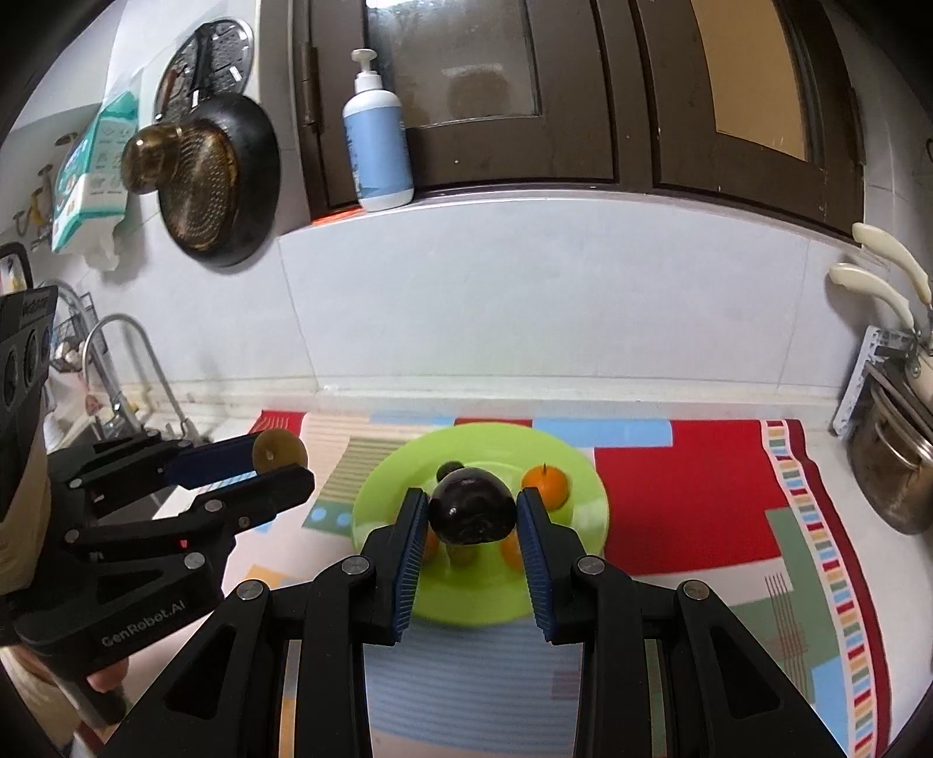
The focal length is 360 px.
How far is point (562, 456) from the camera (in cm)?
32.9
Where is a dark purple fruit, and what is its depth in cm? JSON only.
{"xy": [473, 508], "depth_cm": 11.0}
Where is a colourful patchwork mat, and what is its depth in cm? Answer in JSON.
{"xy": [688, 502], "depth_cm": 27.7}
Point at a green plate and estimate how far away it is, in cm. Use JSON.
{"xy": [502, 444], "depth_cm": 35.7}
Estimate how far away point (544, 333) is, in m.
0.35
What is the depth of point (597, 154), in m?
0.29
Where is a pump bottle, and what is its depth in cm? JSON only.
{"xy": [376, 146], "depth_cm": 26.9}
